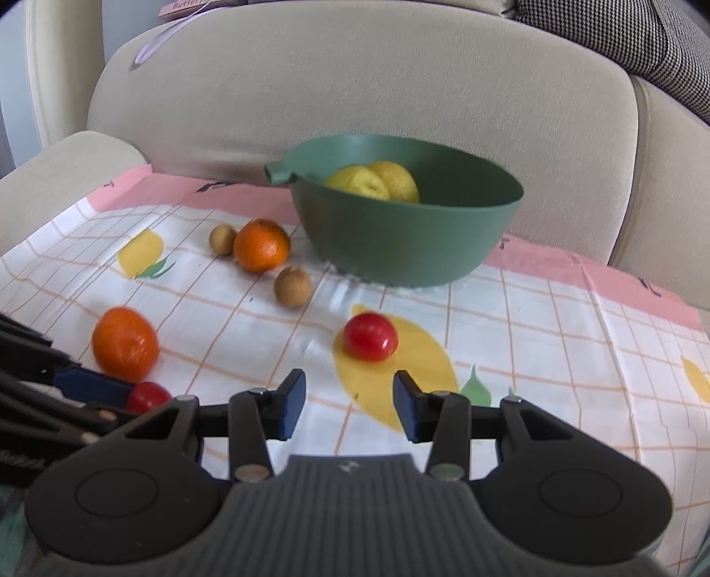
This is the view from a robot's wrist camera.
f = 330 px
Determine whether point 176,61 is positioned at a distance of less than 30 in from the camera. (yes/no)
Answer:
Yes
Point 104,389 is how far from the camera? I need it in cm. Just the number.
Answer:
13.5
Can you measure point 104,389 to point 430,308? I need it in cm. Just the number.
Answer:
21.6
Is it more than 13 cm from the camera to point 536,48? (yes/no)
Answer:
Yes
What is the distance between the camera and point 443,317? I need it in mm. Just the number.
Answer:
229
